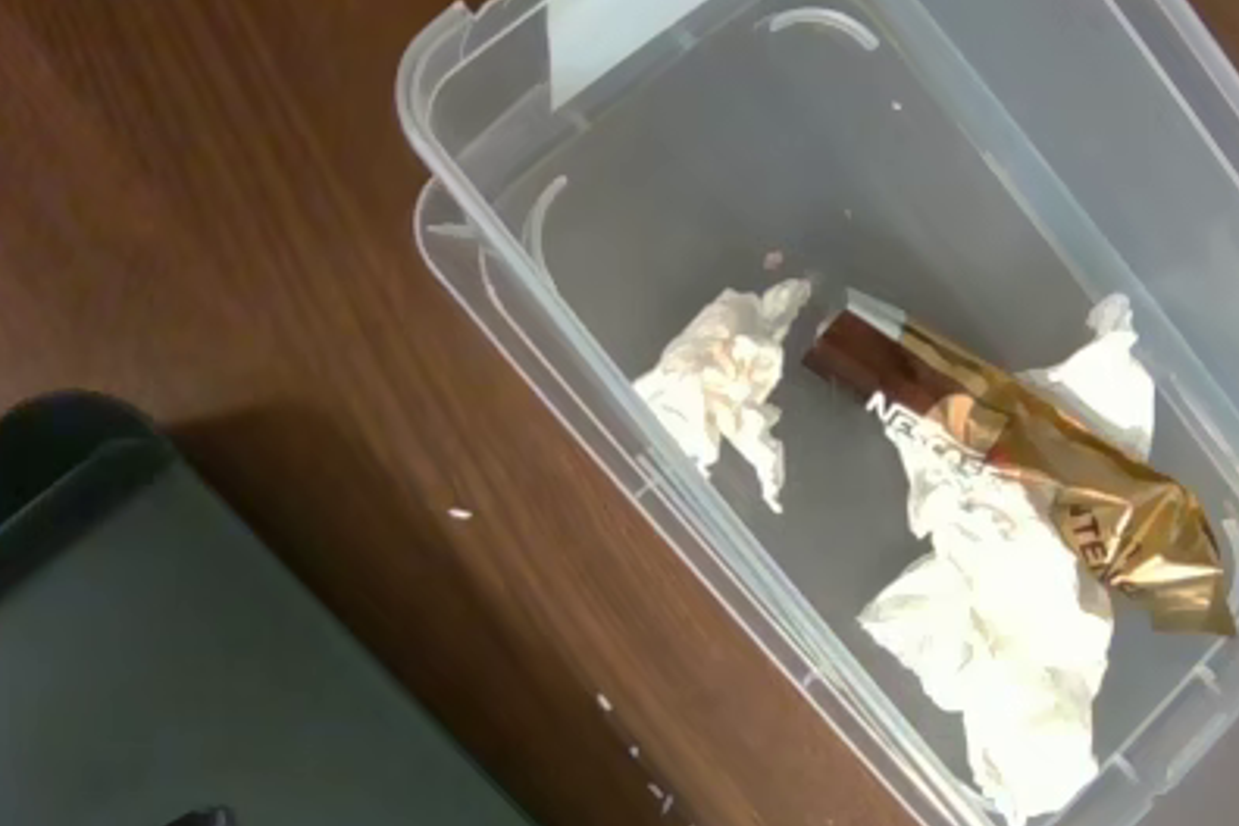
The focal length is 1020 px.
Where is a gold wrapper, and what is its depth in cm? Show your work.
Position in the image: (1124, 514)
Edges: (847, 314), (1224, 598)
Span in the image = sqrt((1224 - 847)^2 + (598 - 314)^2) = 472 px
Real span: about 15.4 cm
Distance = focal length * real span / span in the image = 1020 * 15.4 / 472 = 33.3 cm
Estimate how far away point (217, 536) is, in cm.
30.9
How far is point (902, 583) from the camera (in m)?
0.35
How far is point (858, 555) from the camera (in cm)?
35.2
